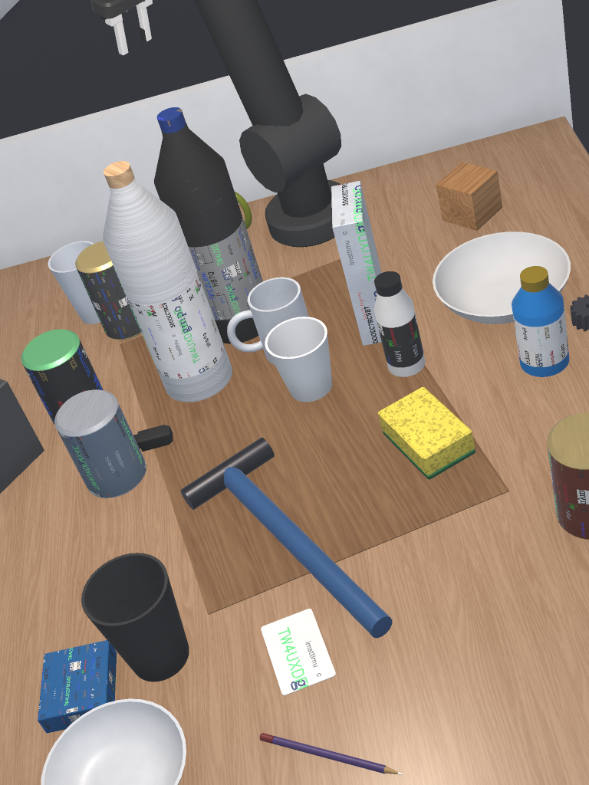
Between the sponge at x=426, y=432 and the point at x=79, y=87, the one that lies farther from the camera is the point at x=79, y=87.
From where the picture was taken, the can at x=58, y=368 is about 1.4 m away.
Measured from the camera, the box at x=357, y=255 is 1.3 m away.
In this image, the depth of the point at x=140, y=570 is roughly 1.1 m.
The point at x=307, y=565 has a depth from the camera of 1.2 m.
